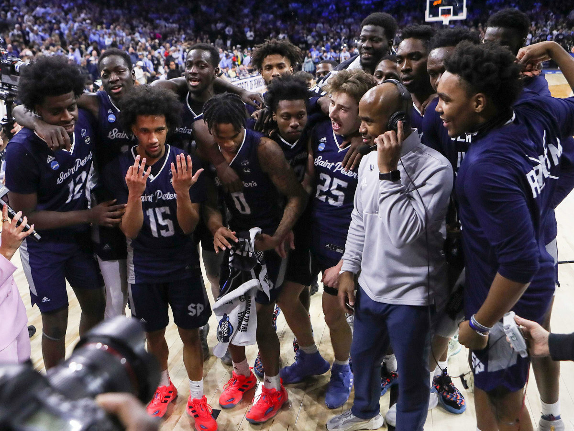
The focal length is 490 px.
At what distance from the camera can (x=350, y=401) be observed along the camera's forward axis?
3.04m

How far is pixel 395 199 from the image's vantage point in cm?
207

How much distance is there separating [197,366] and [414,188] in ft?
5.47

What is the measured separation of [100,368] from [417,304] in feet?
5.00

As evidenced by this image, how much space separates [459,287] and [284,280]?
3.79 feet

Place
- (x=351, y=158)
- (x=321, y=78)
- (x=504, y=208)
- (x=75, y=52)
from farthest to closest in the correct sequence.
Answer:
(x=75, y=52)
(x=321, y=78)
(x=351, y=158)
(x=504, y=208)

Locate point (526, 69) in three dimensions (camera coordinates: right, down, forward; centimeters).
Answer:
(123, -75, 252)

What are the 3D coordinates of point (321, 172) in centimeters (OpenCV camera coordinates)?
(20, -25, 286)

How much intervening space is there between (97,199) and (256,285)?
4.01 ft

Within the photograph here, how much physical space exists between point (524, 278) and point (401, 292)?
568 mm

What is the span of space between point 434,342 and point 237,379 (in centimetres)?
127

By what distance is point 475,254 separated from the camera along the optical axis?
1.93m

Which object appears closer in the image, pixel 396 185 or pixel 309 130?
pixel 396 185

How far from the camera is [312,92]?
10.5 feet

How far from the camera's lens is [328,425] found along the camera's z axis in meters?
2.78

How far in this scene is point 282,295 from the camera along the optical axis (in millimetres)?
3066

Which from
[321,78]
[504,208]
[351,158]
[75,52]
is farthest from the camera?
[75,52]

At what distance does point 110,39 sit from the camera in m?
15.3

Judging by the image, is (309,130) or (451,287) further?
(309,130)

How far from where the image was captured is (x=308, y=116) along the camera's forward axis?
9.91ft

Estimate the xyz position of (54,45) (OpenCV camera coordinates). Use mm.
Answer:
(-6324, -4621, 13336)

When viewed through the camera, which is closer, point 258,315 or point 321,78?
point 258,315

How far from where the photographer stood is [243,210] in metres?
2.94
